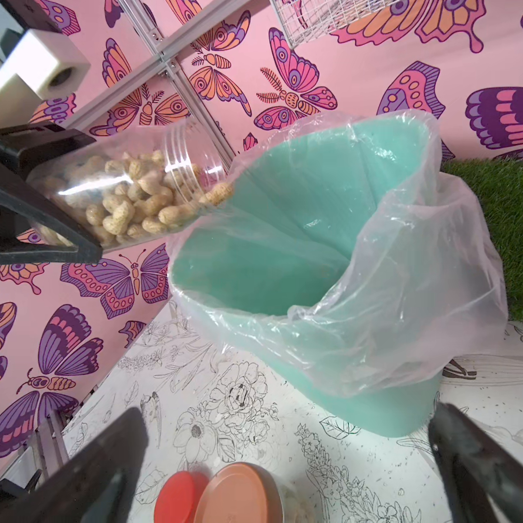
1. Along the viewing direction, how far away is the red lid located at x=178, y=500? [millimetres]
About 379 mm
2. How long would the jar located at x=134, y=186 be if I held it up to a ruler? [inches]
About 4.2 in
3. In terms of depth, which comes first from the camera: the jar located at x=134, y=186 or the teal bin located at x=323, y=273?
The jar
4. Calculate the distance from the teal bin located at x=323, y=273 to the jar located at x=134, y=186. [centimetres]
About 26.3 cm
